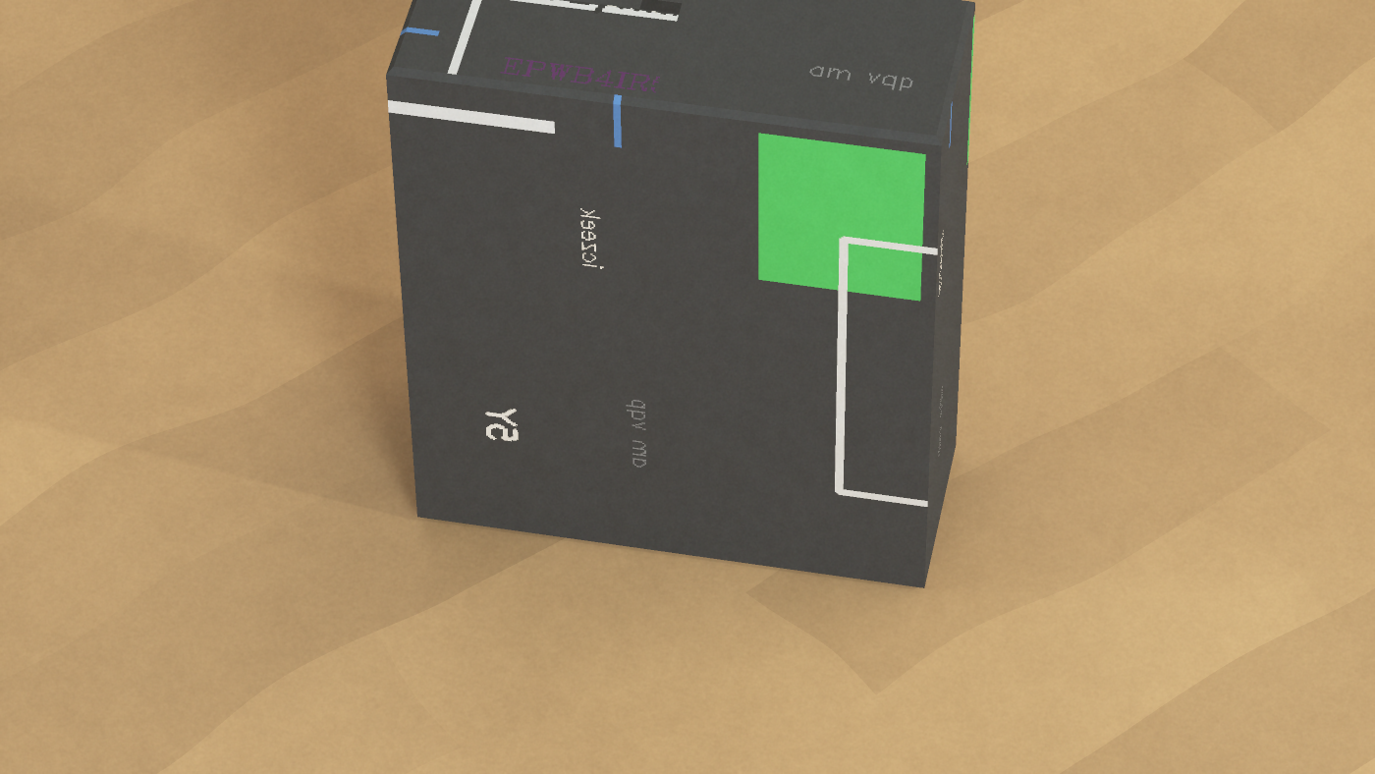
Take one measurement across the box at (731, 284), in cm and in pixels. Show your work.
Real size ≈ 7.1 cm
Opposite edges: (400, 270), (961, 295)
Apparent size = √((961 − 400)² + (295 − 270)²) = 562 px
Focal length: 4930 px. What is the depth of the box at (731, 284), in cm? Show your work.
Depth = focal length × real size / apparent size = 4930 × 7.1 / 562 = 62.3 cm
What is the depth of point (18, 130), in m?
0.707
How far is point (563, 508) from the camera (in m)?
0.646
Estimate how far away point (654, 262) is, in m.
0.610
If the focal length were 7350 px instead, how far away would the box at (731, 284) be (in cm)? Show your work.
Depth = focal length × real size / apparent size = 7350 × 7.1 / 562 = 92.9 cm
